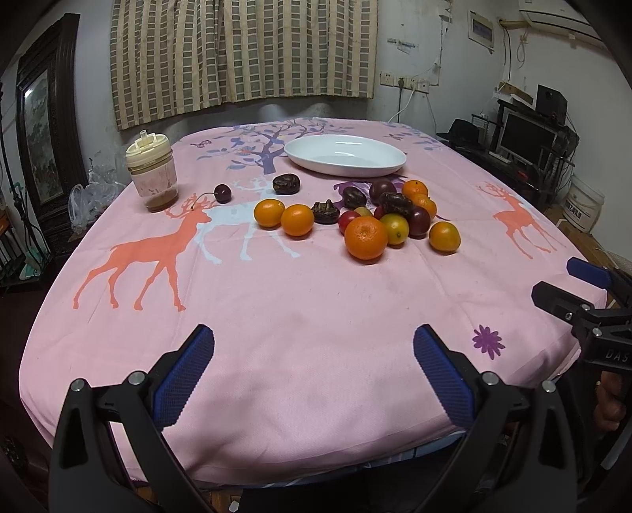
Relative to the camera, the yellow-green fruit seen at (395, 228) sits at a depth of 25 cm.
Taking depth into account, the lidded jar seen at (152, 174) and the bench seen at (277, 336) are 32 cm apart.
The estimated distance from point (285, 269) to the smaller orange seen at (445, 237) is 19 cm.
